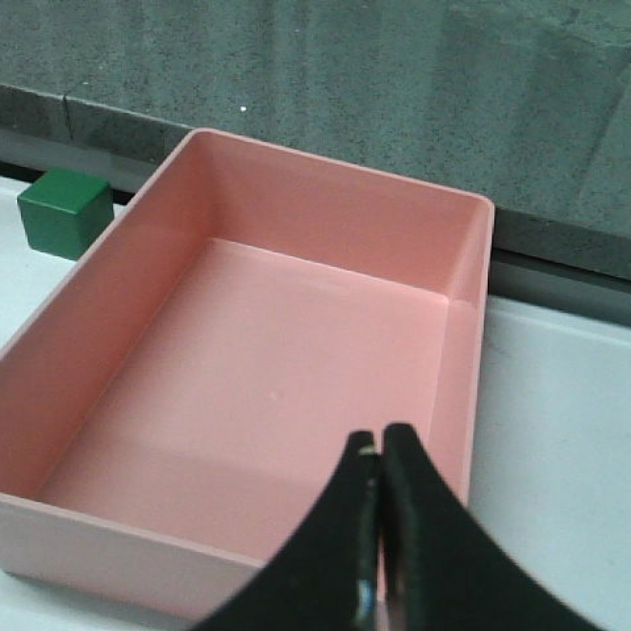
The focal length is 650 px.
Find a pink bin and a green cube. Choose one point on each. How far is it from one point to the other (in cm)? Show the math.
Pink bin: pixel (278, 301), depth ≈ 51.6 cm
Green cube: pixel (67, 207), depth ≈ 49.3 cm
Gap across the image ≈ 17.1 cm
Depth gap = 51.6 − 49.3 = 2.3 cm
Total distance = √(gap across the image² + depth gap²) = √(17.1² + 2.3²) = 17.3 cm
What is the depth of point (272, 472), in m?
0.405
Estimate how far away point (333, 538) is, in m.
0.078
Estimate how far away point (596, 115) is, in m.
0.663
